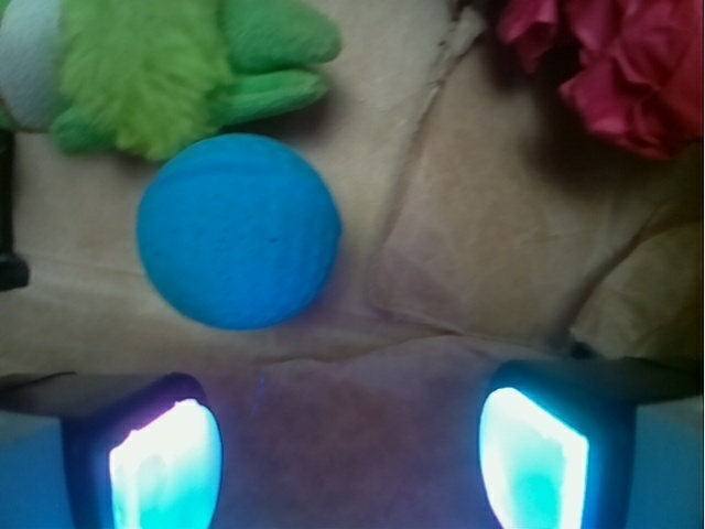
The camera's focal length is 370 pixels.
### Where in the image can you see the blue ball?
(238, 231)

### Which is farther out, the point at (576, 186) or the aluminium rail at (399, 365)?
can't see any aluminium rail

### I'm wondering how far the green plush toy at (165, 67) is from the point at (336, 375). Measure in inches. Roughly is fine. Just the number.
3

